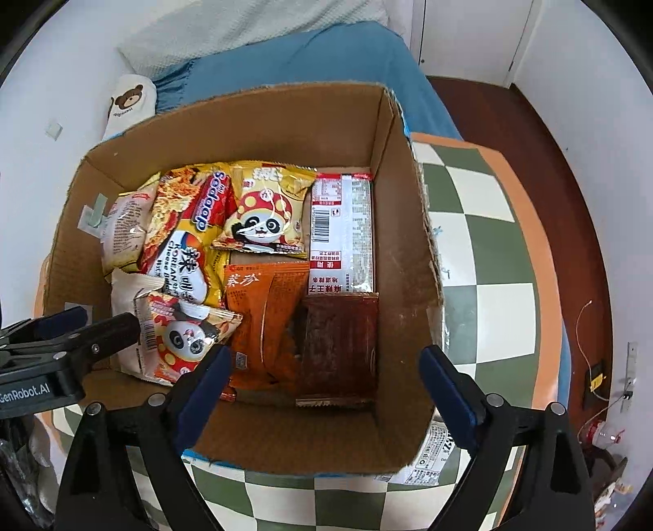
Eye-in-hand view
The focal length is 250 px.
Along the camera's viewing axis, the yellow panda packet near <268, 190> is 7.8 inches out.
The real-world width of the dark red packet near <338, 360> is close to 2.2 inches.
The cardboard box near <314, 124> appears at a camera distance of 7.1 inches.
